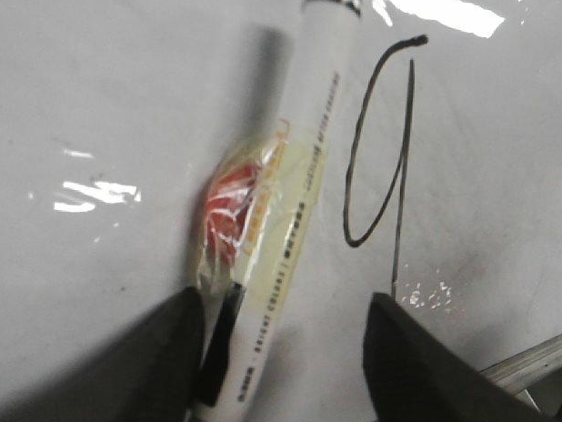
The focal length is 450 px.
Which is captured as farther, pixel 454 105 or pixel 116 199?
pixel 454 105

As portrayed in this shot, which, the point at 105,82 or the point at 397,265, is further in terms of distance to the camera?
the point at 397,265

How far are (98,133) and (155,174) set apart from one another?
18mm

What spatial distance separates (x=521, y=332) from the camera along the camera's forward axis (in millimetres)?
263

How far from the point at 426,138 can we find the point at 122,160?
0.127 meters

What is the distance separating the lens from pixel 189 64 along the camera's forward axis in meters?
0.126

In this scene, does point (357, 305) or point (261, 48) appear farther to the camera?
point (357, 305)

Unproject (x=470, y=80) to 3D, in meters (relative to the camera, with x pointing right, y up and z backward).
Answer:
(0.086, 0.059, -0.202)

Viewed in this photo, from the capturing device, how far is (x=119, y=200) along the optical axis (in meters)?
0.121

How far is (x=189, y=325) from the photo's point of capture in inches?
4.02

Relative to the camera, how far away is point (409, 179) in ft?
0.618

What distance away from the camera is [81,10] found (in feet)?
0.356

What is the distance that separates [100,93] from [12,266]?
4.7 cm

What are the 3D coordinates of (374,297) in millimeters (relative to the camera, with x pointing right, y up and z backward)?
(23, -22, -112)

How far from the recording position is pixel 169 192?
0.128 metres

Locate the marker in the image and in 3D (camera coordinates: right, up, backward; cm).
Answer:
(276, 232), at (-0.1, -0.5, -10.9)

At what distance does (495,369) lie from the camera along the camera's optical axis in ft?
0.801

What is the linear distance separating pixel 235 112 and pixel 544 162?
202mm
